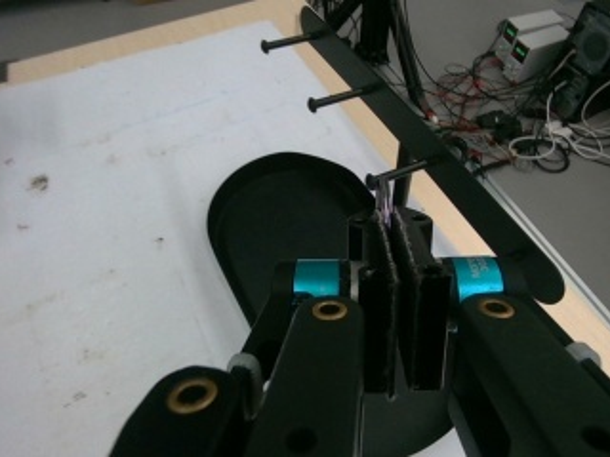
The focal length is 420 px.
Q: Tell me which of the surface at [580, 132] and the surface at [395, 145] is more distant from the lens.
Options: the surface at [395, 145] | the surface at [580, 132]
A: the surface at [580, 132]
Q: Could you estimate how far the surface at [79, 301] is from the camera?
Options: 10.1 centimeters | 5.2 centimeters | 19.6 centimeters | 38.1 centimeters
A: 38.1 centimeters
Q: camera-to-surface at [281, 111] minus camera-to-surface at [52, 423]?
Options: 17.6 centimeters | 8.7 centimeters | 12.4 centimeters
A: 17.6 centimeters
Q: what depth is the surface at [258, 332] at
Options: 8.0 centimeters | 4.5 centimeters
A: 8.0 centimeters
